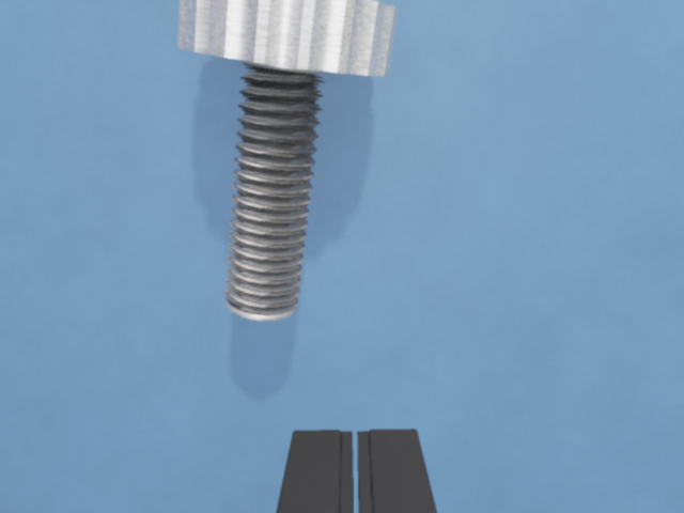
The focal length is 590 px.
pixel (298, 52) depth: 0.113 m
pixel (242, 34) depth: 0.113 m
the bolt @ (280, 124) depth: 0.134 m
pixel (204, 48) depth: 0.118 m
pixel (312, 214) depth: 0.173 m
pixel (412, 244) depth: 0.177 m
